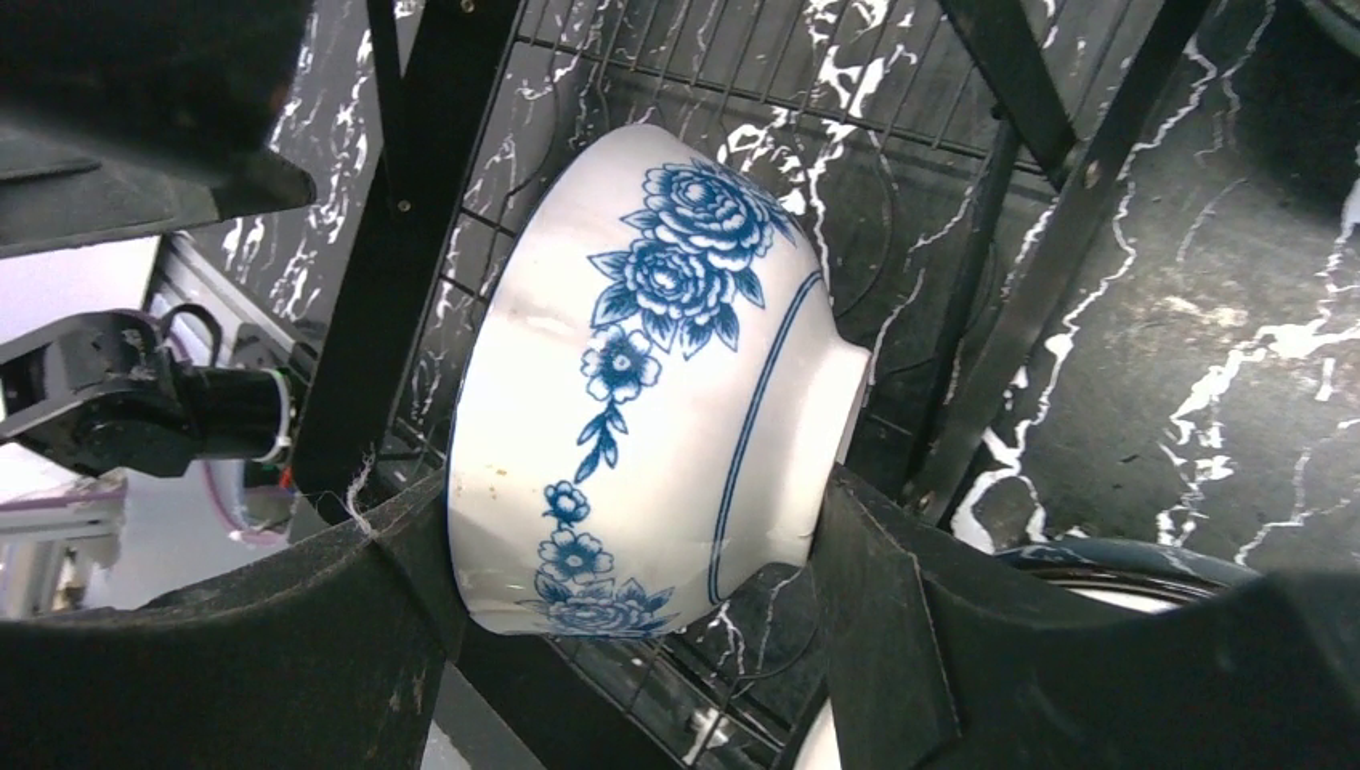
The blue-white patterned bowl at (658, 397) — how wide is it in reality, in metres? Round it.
0.06 metres.

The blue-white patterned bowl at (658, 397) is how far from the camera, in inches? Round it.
4 inches.

